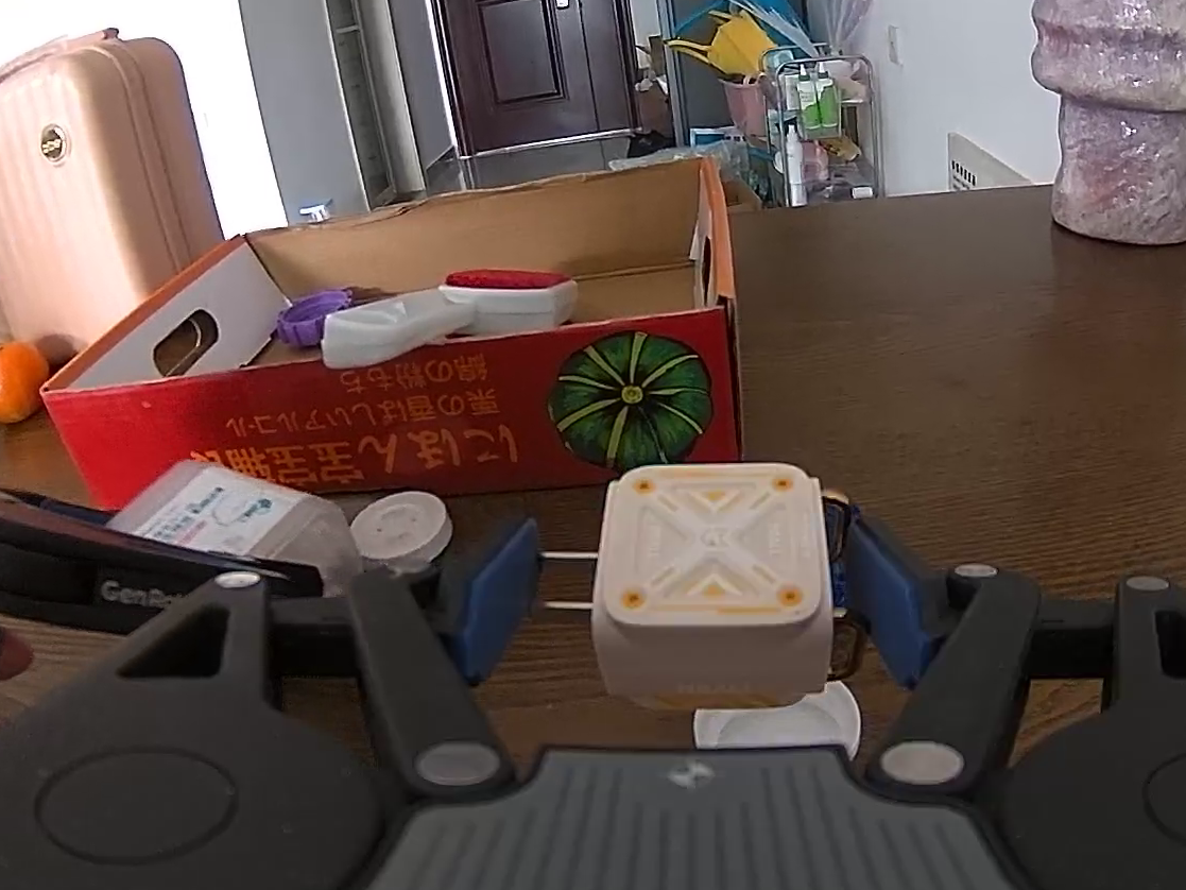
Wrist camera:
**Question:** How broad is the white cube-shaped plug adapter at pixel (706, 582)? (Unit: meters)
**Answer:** about 0.038 m

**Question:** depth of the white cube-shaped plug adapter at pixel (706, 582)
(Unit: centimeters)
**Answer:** about 12.3 cm

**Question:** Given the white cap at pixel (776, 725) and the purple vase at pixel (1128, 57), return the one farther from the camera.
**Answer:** the purple vase

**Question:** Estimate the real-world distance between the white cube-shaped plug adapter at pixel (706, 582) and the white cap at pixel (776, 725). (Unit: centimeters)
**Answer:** about 8.1 cm

